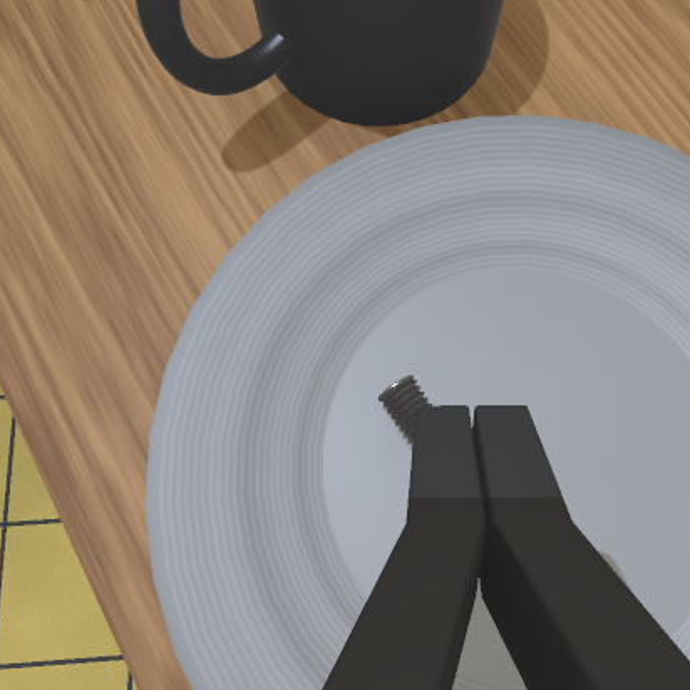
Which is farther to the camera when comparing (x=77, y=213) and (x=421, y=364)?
(x=77, y=213)

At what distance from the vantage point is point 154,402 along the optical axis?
17.9 centimetres

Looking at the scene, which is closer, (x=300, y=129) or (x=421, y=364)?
(x=421, y=364)

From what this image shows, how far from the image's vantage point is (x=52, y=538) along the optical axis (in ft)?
0.561

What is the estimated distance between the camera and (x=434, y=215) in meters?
0.178

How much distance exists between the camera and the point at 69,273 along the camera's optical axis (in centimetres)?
19.1

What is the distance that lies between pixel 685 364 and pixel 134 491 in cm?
16.3

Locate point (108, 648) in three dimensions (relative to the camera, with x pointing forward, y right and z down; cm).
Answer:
(16.3, -6.3, 8.1)

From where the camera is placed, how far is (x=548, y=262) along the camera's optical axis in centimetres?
17.8

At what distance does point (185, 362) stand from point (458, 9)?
11.9cm

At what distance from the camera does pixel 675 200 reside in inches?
6.72

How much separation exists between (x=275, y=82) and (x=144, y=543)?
0.499 ft

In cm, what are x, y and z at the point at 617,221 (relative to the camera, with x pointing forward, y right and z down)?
(17.4, 8.2, -3.7)

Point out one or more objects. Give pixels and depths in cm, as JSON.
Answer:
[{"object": "plate", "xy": [623, 384], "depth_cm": 16.9}]

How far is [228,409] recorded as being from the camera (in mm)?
163

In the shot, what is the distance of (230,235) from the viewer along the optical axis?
0.192m

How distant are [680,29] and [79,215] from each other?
0.215 m
